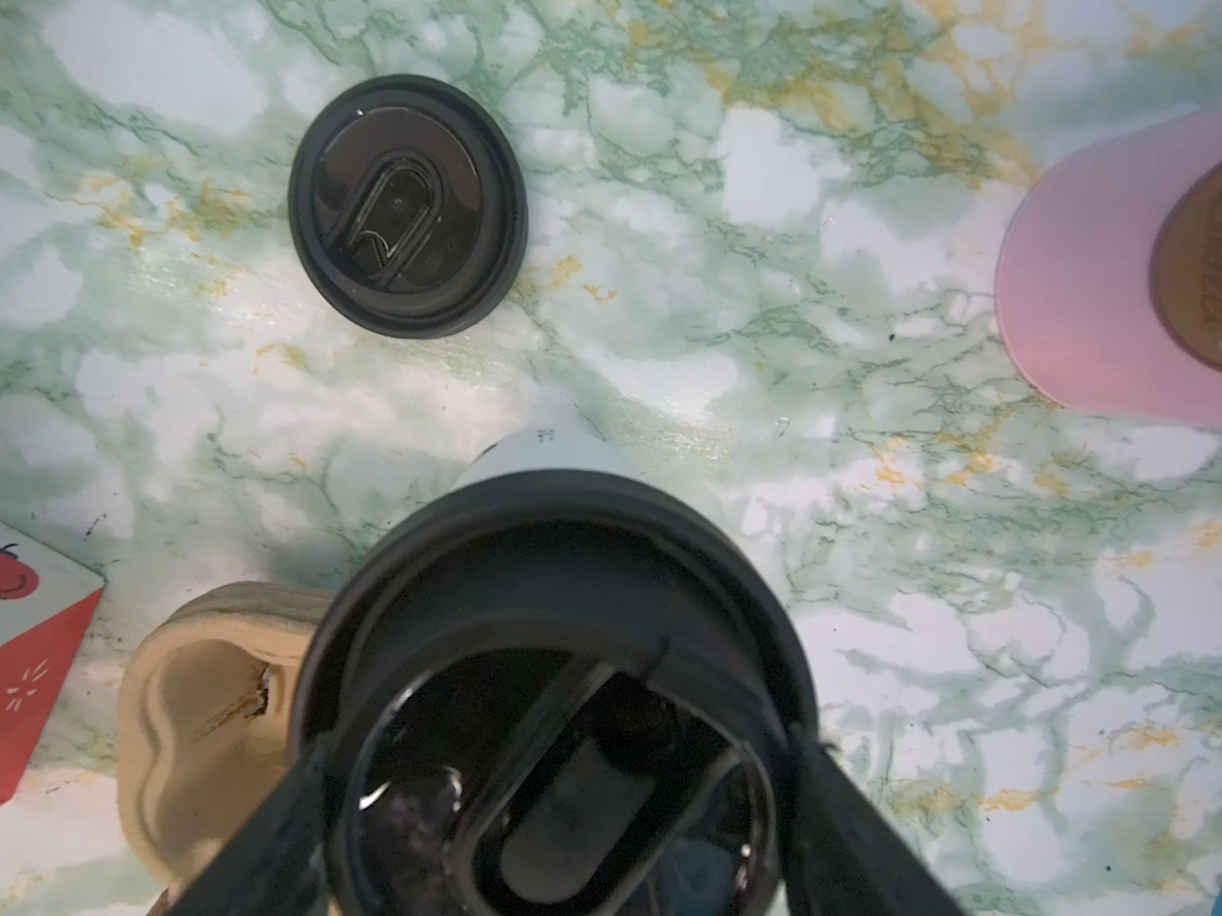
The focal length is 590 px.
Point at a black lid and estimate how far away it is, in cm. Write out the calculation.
Pixel: (407, 210)
Edge pixels: (289, 206), (524, 206)
Span in pixels = 524 − 289 = 235 px
Physical span ≈ 8.3 cm
Depth = focal length × physical span ÷ span in pixels = 590 × 8.3 ÷ 235 = 20.8 cm
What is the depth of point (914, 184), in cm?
24.6
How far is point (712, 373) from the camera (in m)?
0.25
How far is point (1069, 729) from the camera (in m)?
0.28
